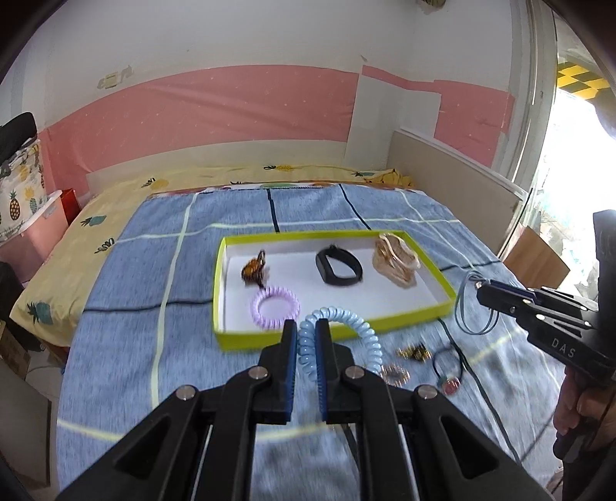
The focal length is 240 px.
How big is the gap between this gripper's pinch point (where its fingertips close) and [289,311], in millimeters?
121

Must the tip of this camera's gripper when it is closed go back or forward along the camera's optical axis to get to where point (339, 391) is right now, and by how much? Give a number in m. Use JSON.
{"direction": "back", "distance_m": 0.063}

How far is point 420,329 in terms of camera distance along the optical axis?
0.807ft

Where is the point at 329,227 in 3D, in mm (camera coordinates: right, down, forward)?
(42, -63, 402)

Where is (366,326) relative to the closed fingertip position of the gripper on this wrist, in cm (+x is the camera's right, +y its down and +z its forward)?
(3.7, 0.2, 0.2)

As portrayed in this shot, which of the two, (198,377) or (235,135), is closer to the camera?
(198,377)

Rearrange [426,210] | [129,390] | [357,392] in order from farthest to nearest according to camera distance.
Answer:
[426,210] > [129,390] > [357,392]

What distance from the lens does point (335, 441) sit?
15.2 centimetres

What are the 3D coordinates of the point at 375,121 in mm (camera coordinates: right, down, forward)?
(444, -893, 1238)

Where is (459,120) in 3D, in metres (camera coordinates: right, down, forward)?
(0.762, -0.710, 0.813)

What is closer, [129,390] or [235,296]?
[129,390]

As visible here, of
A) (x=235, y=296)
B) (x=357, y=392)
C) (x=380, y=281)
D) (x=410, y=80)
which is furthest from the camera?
(x=410, y=80)

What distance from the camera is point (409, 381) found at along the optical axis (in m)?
0.197

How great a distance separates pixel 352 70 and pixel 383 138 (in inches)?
19.50

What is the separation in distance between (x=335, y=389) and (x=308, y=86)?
1.418 m

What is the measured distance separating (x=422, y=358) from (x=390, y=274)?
12.4 cm

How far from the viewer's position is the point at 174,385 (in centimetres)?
17.1

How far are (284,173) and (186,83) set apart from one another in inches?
31.46

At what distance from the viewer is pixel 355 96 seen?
1.115 meters

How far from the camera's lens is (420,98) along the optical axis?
3.322ft

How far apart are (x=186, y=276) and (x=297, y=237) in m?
0.156

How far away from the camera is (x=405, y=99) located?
3.703ft

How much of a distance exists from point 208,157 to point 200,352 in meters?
1.294

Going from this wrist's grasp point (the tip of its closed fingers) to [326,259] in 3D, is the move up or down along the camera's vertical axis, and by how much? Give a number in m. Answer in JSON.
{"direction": "up", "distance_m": 0.042}

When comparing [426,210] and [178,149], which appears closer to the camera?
[426,210]

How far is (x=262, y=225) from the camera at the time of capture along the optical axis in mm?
382

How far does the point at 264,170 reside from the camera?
4.222 feet
